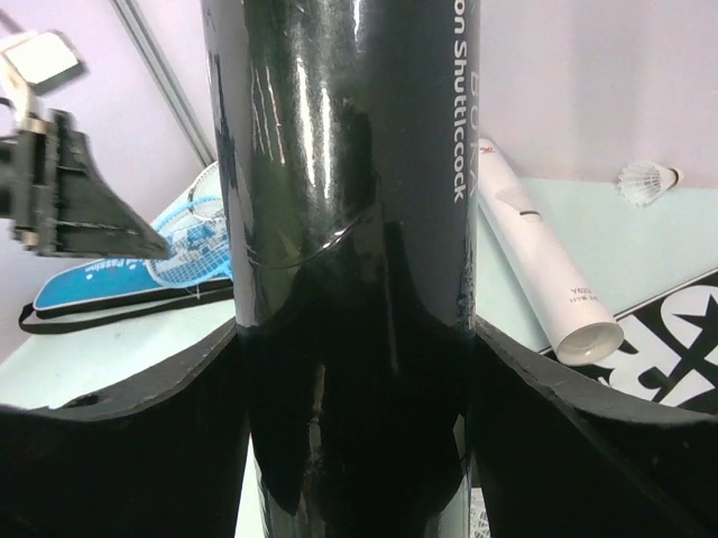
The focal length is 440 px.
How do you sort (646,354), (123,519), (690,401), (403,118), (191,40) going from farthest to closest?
(191,40)
(646,354)
(690,401)
(403,118)
(123,519)

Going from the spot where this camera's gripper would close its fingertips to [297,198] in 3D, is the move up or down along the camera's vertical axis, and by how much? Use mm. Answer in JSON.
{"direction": "up", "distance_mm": 31}

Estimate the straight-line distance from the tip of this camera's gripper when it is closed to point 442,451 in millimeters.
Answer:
53

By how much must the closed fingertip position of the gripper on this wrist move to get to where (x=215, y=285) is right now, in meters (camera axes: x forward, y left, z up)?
(0.524, 0.226, -0.004)

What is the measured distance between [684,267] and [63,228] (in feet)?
2.08

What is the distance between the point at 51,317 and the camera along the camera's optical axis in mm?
716

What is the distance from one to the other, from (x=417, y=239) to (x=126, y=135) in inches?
37.05

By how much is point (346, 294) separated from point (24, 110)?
336 millimetres

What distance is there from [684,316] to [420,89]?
1.658 feet

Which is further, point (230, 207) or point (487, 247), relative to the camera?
point (487, 247)

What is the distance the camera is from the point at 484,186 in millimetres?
616

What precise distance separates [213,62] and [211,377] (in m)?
0.07

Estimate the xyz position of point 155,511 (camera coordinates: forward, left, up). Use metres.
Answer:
(0.073, 0.035, -0.040)

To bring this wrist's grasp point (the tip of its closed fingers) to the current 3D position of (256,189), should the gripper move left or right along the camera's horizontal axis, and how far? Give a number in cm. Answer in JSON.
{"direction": "left", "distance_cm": 2.1}

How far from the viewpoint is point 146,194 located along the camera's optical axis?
0.92 meters

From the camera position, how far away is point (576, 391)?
0.261ft

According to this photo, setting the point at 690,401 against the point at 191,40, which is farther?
the point at 191,40

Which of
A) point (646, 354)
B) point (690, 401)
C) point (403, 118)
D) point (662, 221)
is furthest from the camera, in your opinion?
point (662, 221)

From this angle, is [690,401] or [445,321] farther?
[690,401]

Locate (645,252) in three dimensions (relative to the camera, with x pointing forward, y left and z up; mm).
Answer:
(544, -353, 24)

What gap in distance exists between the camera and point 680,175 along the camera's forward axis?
607 mm

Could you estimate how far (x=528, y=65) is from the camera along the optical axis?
0.59 meters

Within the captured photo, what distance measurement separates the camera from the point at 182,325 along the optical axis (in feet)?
2.11

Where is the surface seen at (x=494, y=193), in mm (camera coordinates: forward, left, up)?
(593, -176, 106)

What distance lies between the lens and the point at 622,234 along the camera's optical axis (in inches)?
22.57

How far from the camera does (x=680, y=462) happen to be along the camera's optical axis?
0.158 ft
